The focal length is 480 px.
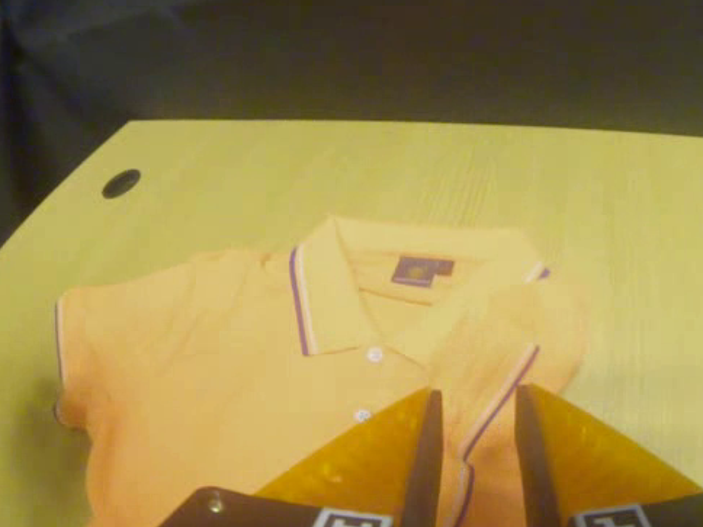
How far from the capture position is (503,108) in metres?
0.401

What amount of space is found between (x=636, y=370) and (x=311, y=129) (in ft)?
1.337

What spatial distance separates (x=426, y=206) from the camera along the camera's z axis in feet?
1.183

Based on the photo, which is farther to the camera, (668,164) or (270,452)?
(668,164)

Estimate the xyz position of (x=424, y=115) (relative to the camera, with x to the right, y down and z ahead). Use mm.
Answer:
(70, -169, 443)

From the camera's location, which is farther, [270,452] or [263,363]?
[263,363]

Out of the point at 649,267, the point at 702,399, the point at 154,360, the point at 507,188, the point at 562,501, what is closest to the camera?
the point at 562,501

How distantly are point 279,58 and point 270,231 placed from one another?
22.0cm

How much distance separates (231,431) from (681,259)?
1.035ft

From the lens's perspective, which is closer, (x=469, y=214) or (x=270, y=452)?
(x=270, y=452)

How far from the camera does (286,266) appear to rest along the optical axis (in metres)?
0.335

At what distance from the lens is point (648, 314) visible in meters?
0.240

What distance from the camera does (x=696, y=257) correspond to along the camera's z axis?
25.4 cm

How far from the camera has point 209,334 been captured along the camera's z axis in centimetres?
31.2

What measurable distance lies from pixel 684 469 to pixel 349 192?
337 millimetres

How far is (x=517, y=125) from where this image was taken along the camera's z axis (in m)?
0.411

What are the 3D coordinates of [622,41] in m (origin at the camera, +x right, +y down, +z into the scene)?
(0.215, -0.206, 0.292)

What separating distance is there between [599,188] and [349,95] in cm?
27.4

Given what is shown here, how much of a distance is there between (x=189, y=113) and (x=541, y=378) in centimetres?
54.9

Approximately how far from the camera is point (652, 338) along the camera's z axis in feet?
0.749

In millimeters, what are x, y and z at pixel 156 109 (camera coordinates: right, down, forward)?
(-288, -224, 586)

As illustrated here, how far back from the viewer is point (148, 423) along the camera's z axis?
275 mm

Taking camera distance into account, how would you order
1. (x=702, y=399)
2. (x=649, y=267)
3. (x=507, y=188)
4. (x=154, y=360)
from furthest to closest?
(x=507, y=188), (x=154, y=360), (x=649, y=267), (x=702, y=399)
